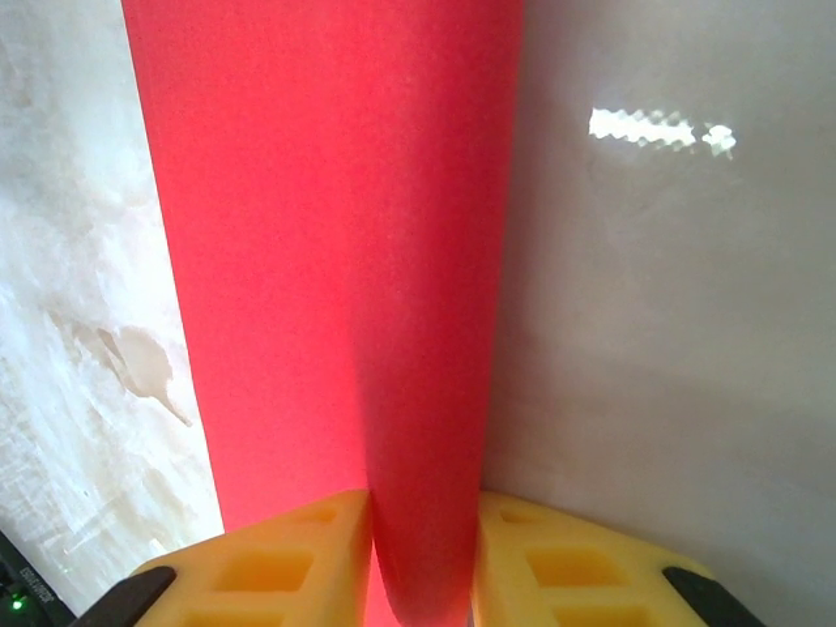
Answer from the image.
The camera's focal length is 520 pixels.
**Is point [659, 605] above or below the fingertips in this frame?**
below

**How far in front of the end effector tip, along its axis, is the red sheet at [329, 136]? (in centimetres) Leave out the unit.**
1.5

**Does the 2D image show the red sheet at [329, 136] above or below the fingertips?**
above

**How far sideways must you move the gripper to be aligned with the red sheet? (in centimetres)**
left 1.4

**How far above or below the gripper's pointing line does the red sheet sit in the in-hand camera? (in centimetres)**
up 6.3

